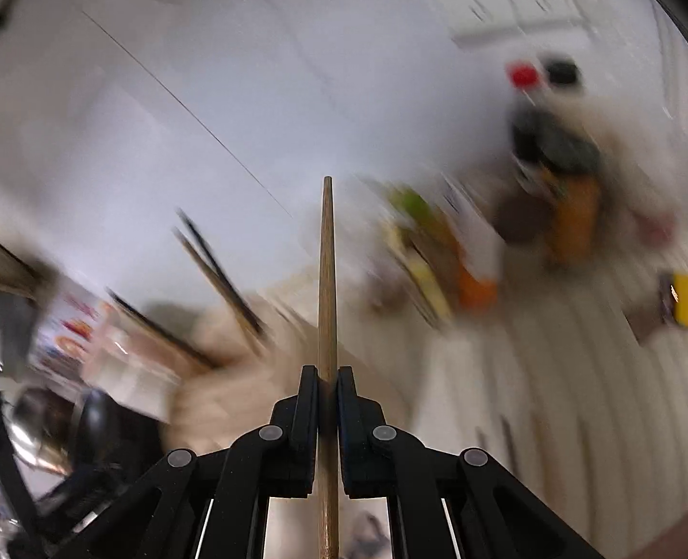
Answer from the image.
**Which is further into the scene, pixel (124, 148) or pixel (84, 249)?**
pixel (84, 249)

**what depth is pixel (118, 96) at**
19.7 cm

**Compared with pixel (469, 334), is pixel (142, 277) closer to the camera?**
no

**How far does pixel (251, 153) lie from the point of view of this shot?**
29.0 cm

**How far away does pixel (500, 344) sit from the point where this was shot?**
30.0 cm

